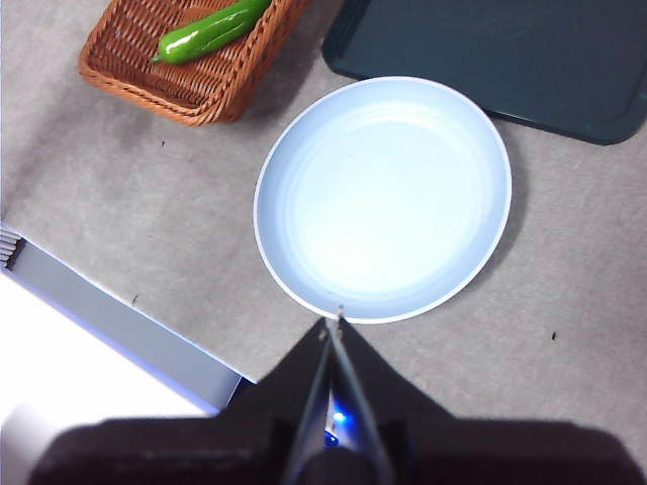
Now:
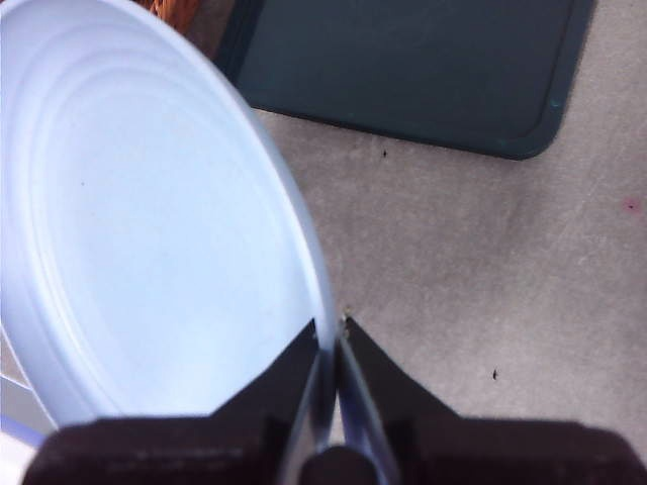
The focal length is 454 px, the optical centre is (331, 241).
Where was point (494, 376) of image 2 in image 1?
[553, 337]
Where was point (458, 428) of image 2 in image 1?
on the gripper
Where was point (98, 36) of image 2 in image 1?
out of view
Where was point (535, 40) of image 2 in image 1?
[630, 41]
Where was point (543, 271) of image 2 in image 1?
[614, 247]
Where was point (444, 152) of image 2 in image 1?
[531, 131]
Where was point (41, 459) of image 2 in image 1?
on the gripper
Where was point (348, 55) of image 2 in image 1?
[450, 38]
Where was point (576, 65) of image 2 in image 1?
out of view
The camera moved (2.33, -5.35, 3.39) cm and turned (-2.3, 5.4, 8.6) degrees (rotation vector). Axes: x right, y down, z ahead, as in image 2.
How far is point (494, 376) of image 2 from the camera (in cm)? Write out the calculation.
Same point in image 1: (553, 337)
Lens distortion: small
Corrected for the turn = (553, 337) rotated by (2.3, -5.4, -8.6) degrees = (511, 285)
Disparity in y = 285 - 376 = -91 px
Pixels from centre = 285 - 241 = 44 px
Depth = (focal length × move down - pixels from centre × move ahead) / disparity = (454 × (-5.35) - 44 × 3.39) / (-91) = (-2428.9 - 149.16) / (-91) = -2578.06 / (-91) = 28.3 cm
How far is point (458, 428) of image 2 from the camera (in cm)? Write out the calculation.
Same point in image 1: it moves with the camera, so can't triangulate
Depth by eye ≈ 5.7 cm
